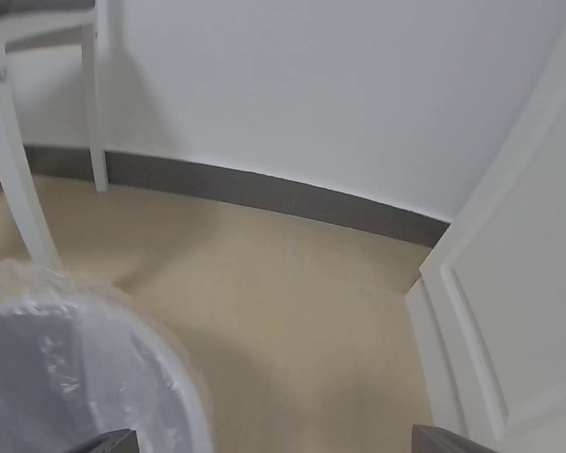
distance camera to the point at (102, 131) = 23.5 in
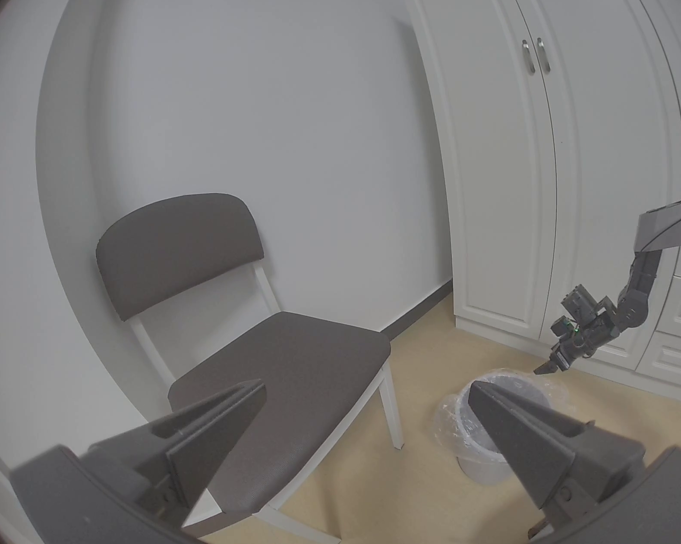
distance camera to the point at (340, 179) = 29.7 in
